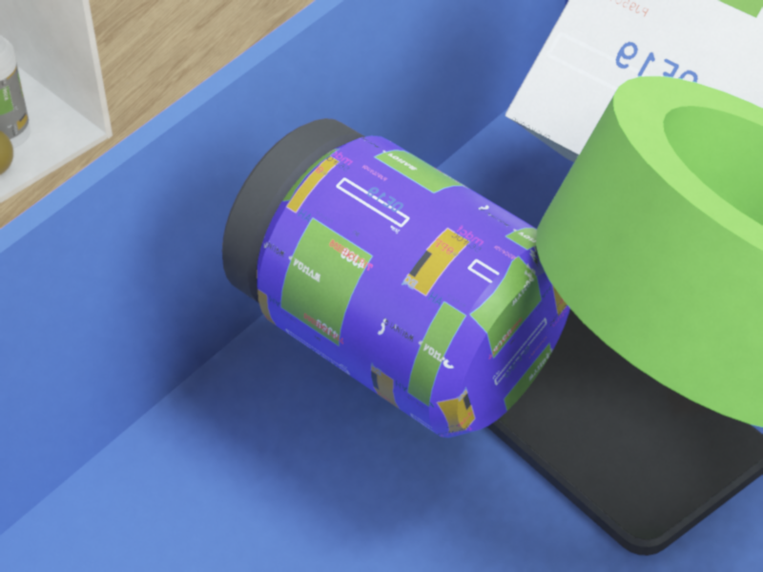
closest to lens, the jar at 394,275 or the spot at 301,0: the jar at 394,275
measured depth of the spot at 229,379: 26.2 inches
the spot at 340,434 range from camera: 25.5 inches
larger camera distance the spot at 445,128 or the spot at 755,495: the spot at 445,128
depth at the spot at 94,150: 81.7 inches
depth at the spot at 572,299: 19.9 inches
